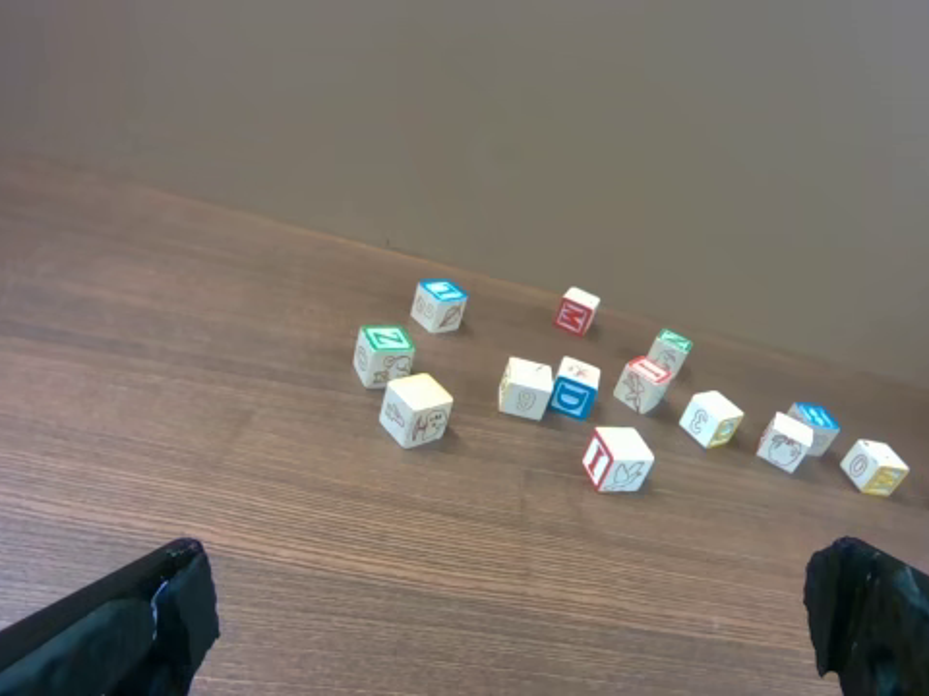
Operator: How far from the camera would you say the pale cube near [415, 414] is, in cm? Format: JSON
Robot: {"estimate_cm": 36}
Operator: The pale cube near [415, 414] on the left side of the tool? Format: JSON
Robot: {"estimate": true}
